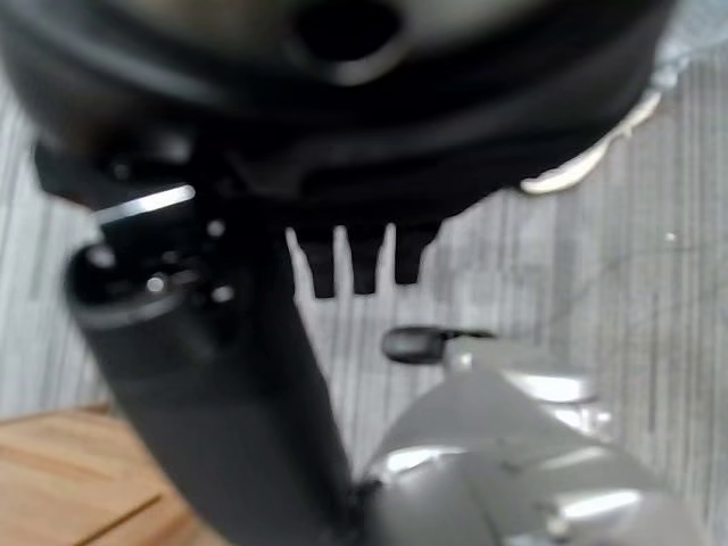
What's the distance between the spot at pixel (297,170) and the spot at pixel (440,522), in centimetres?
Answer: 11.7
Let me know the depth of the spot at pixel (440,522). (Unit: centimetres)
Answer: 11.3
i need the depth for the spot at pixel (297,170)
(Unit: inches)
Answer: 2.5
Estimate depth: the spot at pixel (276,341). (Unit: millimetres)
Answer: 92
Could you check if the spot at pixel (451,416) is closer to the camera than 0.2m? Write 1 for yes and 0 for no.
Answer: 1
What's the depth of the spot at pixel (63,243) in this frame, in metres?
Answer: 0.760
